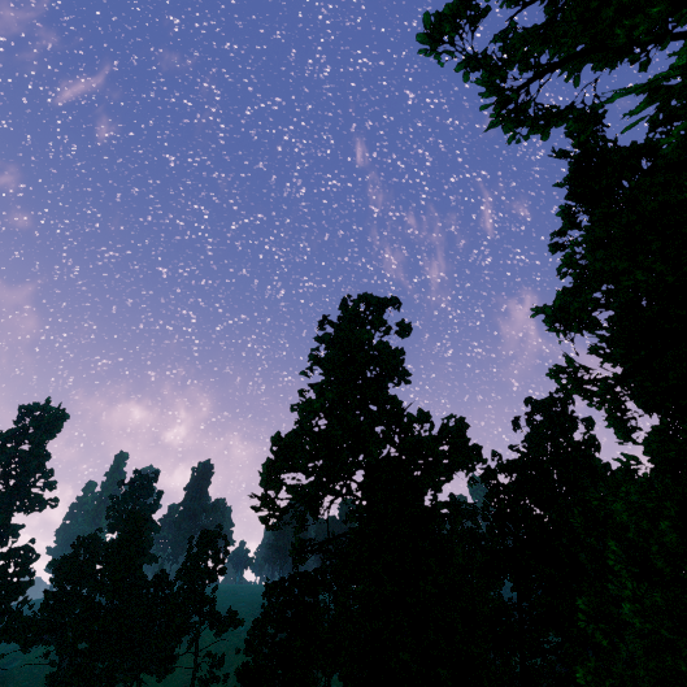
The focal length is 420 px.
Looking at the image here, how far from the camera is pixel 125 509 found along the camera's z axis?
73.5m

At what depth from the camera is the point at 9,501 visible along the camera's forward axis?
3031 inches

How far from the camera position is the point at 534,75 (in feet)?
32.5

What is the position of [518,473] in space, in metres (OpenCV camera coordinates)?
(11.76, 8.82, 27.30)

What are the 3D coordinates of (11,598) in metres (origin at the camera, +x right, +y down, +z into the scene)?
(-51.19, 39.51, 61.94)

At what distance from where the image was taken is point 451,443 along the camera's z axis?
3486cm

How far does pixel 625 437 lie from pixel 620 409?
1.76 metres

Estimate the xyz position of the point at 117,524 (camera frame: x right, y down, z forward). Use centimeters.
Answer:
(-3841, 3105, 6911)

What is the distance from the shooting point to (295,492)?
36516 mm

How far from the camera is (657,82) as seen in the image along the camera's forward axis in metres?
4.97

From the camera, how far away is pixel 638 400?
9.92 meters

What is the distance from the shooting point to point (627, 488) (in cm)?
905

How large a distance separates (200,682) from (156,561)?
965 inches

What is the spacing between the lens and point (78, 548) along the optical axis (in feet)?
210
